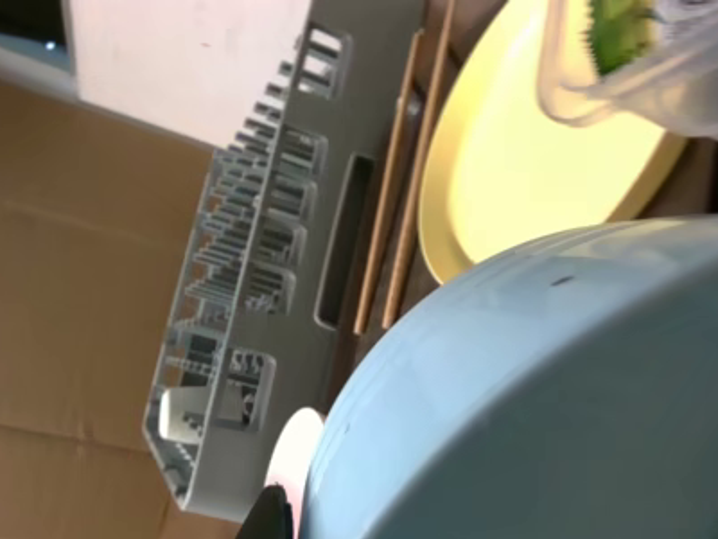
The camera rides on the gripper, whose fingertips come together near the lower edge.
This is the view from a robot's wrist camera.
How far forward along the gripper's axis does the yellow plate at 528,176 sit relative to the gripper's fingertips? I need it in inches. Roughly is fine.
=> 9 inches
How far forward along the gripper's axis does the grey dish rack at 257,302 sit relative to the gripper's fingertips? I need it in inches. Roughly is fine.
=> 14 inches
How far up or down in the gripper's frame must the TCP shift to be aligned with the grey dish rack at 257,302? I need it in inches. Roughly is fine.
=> down 4 inches
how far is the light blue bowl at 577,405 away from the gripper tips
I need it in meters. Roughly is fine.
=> 0.06 meters
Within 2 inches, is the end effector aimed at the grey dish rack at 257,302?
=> no
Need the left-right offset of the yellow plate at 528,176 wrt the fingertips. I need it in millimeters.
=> right 119 millimeters
